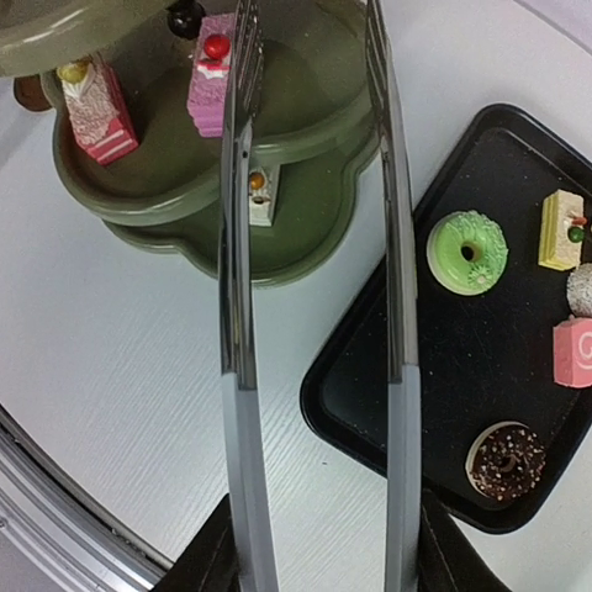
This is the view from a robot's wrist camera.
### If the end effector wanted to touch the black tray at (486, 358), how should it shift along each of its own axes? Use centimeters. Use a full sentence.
The hand-frame displacement from the fingertips to the black tray at (486, 358) is 13.7 cm to the right, 11.4 cm down and 22.6 cm forward.

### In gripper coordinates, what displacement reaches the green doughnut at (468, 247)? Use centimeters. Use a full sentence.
The TCP reaches the green doughnut at (468, 247) after a tool-frame translation of 11.9 cm to the right, 2.8 cm down and 26.6 cm forward.

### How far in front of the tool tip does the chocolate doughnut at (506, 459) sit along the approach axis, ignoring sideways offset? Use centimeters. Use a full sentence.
The fingertips would come level with the chocolate doughnut at (506, 459) after a forward move of 15.6 cm.

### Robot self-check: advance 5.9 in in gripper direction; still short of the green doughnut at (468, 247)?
yes

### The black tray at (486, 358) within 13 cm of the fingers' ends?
no

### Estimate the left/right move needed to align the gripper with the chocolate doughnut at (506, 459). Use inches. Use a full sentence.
To line the gripper up with the chocolate doughnut at (506, 459), it needs to move 5.7 in to the right.

